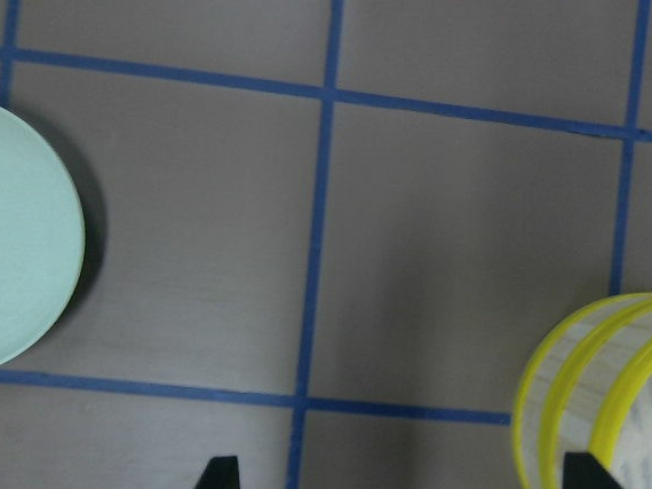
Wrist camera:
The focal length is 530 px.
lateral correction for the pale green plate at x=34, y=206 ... left
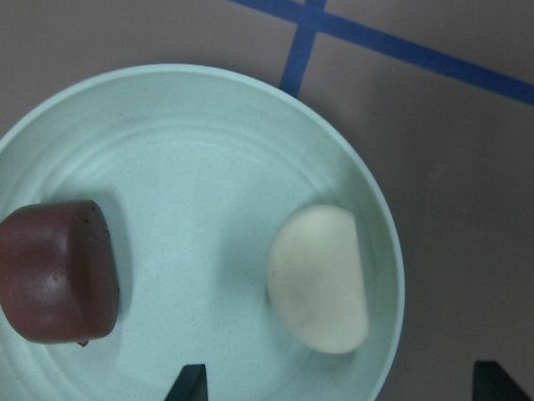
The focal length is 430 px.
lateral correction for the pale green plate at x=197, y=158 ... left
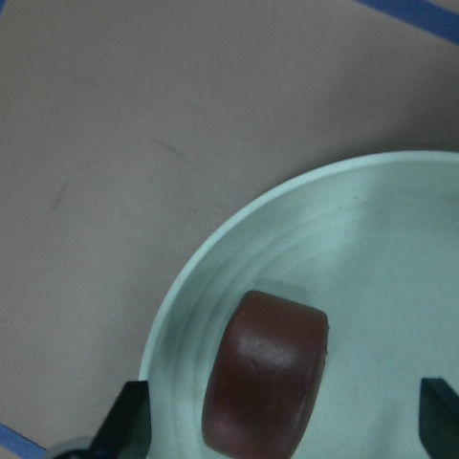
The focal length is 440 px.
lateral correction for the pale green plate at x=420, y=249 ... right
